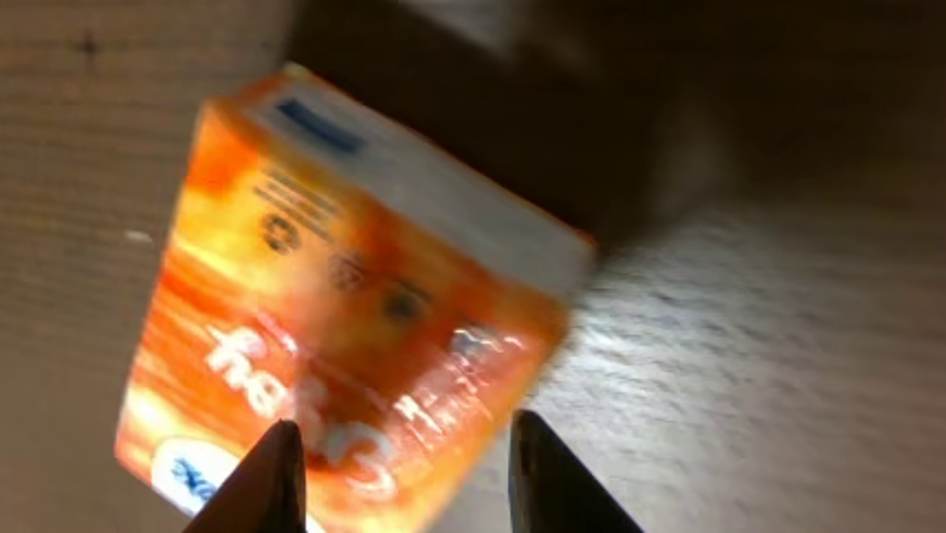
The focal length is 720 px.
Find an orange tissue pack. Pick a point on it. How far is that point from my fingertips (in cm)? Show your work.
Where the fingertips would meet: pixel (390, 479), depth ≈ 9.5 cm
Orange tissue pack: pixel (370, 283), depth ≈ 8.7 cm
Ahead = object depth − fingertip depth = 8.7 − 9.5 = -0.8 cm
Right of the fingertips ≈ -0.2 cm
Down from the fingertips ≈ -2.7 cm
Total distance = √(ahead² + right² + down²) = √((-0.8)² + (-0.2)² + (-2.7)²) = 2.8 cm
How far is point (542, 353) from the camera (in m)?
0.085
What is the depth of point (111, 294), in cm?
14.2
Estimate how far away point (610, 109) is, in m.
0.092
